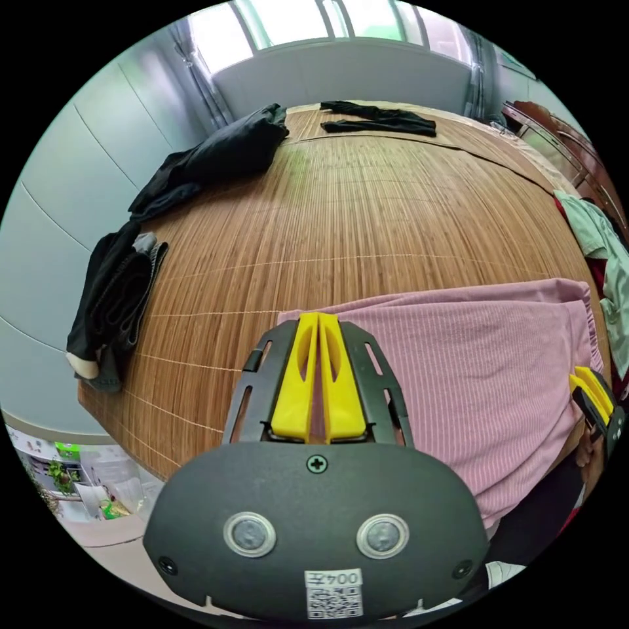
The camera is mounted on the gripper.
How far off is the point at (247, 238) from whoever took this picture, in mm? Looks like 277 millimeters.
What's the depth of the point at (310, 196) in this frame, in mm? It's 288 millimeters away.
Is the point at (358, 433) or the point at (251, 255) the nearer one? The nearer one is the point at (358, 433).
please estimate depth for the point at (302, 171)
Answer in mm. 329 millimeters, roughly.
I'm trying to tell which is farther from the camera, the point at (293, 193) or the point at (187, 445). The more distant is the point at (293, 193).
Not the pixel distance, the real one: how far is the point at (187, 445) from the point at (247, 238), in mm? ~322 millimeters
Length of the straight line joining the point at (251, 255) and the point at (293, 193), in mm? The distance is about 156 millimeters.
